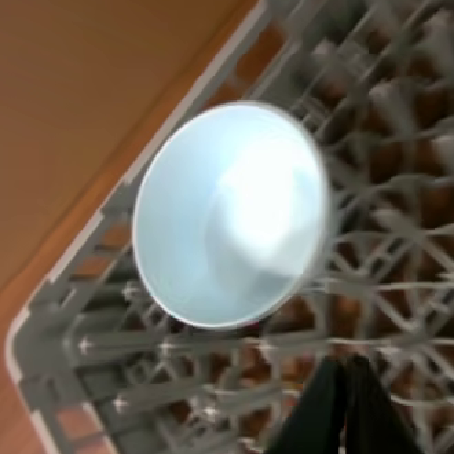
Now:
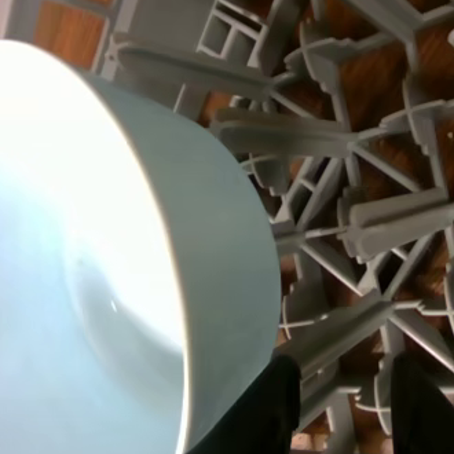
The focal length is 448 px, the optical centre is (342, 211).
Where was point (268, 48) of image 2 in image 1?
[328, 131]
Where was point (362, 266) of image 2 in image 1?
[359, 263]
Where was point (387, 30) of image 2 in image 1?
[400, 133]
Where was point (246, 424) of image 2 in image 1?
on the gripper
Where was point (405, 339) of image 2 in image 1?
[378, 310]
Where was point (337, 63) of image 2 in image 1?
[367, 145]
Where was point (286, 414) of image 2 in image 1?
on the gripper
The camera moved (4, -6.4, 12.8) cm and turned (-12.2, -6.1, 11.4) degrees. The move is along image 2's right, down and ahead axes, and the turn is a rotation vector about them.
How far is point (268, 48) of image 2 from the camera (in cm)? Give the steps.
Match in image 1: (328, 131)
Lens distortion: small
With the camera's turn undone = (328, 131) rotated by (12.2, 6.1, -11.4) degrees = (350, 27)
Disparity in x = 350 - 268 = 82 px
Pixels from centre = 350 - 342 = 8 px
Depth = (focal length * move right - pixels from centre * move ahead) / disparity = (448 * 4 - 8 * 12.8) / 82 = (1792 - 102.4) / 82 = 1689.6 / 82 = 20.6 cm
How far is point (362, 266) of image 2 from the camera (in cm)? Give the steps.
Match in image 1: (359, 263)
Lens distortion: small
With the camera's turn undone = (359, 263) rotated by (12.2, 6.1, -11.4) degrees = (407, 159)
Disparity in y = 159 - 266 = -107 px
Pixels from centre = 159 - 211 = -52 px
Depth = (focal length * move down - pixels from centre * move ahead) / disparity = (448 * (-6.4) - (-52) * 12.8) / (-107) = (-2867.2 - (-665.6)) / (-107) = -2201.6 / (-107) = 20.6 cm
